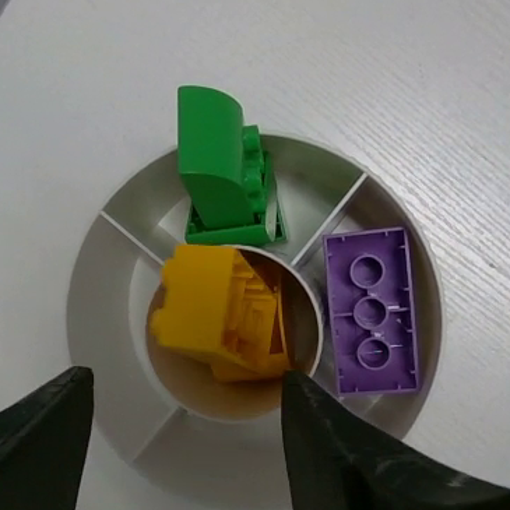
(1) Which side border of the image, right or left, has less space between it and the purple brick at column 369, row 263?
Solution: Right.
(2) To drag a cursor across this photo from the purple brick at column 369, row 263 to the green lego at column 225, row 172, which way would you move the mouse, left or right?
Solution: Left.
